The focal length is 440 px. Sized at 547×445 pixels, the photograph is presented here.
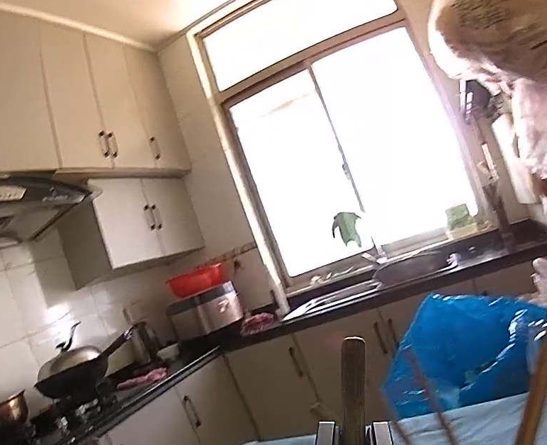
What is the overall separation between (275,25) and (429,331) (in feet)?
6.959

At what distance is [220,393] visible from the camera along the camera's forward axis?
1713 millimetres

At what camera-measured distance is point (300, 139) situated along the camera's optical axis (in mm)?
2367

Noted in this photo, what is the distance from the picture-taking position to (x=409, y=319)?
1.508m

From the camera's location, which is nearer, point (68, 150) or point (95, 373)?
point (95, 373)

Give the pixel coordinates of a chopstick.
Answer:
(351, 390)

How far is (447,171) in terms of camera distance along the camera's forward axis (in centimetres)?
202.6

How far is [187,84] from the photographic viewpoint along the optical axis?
2.518 meters

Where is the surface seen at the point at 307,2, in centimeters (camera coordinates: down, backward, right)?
(-129.7, -231.0, 14.3)

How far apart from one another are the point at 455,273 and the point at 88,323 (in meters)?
1.645

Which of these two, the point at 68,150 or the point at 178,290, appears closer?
the point at 68,150

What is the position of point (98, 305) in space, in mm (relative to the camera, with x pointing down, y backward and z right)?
(366, -2027, -880)

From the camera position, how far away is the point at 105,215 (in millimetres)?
1885

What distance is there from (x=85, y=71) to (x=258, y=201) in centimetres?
120.9

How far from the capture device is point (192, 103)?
8.210 ft

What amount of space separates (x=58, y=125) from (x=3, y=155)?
0.349 metres

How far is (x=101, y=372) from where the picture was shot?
145.5 centimetres
